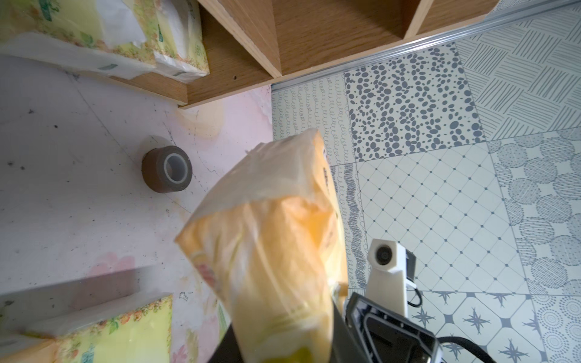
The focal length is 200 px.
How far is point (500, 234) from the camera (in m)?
0.504
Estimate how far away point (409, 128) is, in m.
0.627
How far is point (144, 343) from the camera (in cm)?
18.2
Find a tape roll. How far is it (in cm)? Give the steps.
Pixel: (166, 165)
Edges: (163, 147), (169, 191)
Apparent span = √((169 − 163)² + (191 − 147)²) = 44 px
Actual span ≈ 5.3 cm
Distance = focal length × actual span ÷ apparent span = 200 × 5.3 ÷ 44 = 24.1 cm
